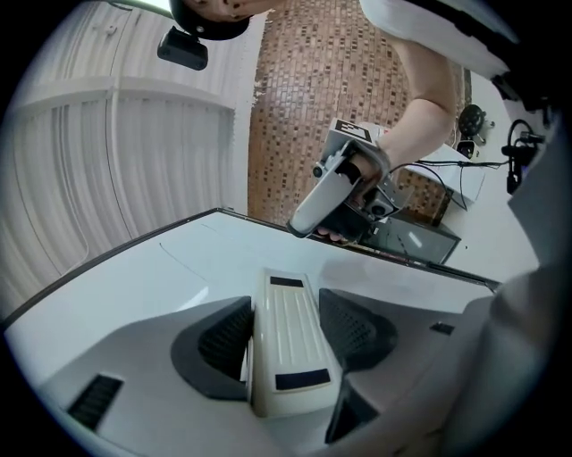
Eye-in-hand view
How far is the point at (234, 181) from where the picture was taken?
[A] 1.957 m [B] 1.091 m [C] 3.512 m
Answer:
A
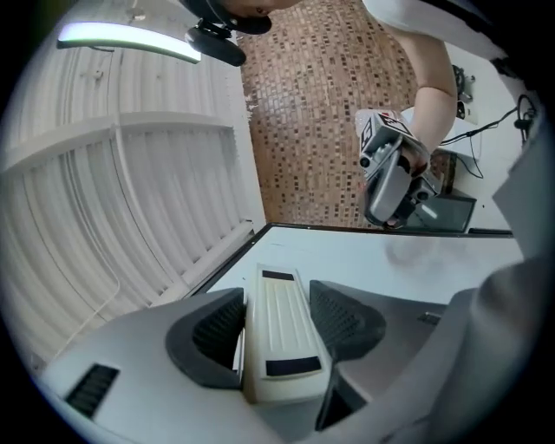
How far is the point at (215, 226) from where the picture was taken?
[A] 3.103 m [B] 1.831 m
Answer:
B
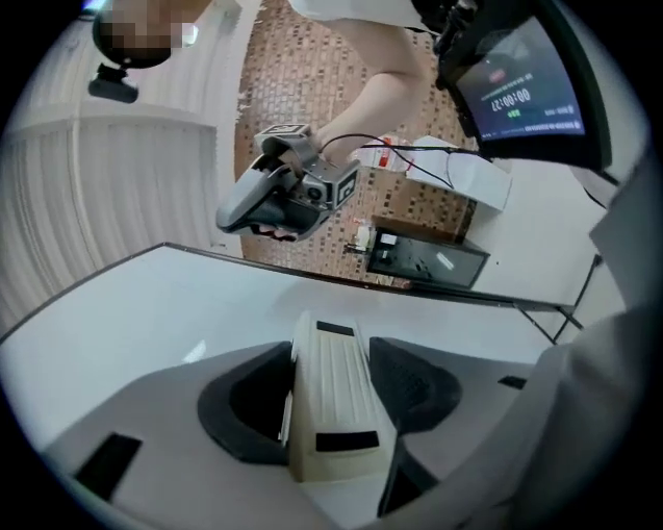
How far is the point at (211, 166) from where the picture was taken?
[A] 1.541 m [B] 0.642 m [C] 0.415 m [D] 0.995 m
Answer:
A
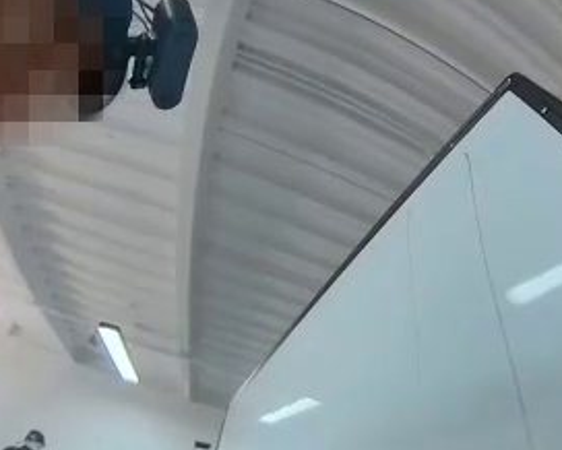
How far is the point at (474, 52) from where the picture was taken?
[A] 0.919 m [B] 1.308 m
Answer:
B
